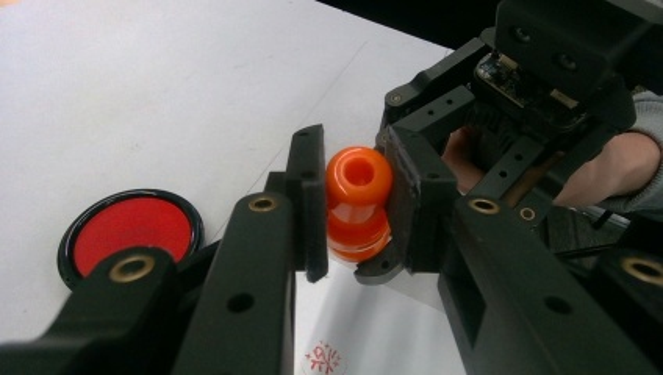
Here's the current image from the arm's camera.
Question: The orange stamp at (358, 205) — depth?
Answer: 3.8 inches.

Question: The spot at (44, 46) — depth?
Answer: 11.2 inches.

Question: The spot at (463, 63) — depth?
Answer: 6.1 inches.

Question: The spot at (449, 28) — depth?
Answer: 21.3 inches.

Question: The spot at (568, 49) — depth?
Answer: 4.3 inches.

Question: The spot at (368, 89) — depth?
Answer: 13.3 inches.

